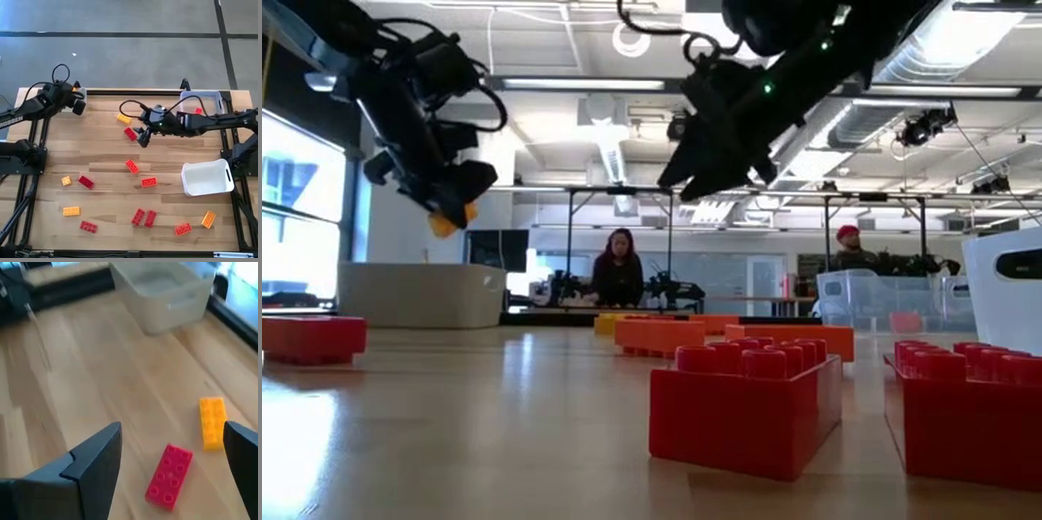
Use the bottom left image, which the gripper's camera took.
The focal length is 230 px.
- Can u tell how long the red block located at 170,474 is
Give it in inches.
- 2.6 in
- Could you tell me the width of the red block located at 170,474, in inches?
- 1.2 in
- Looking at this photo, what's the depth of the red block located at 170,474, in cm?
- 24.7 cm
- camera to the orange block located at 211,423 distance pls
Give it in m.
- 0.280 m
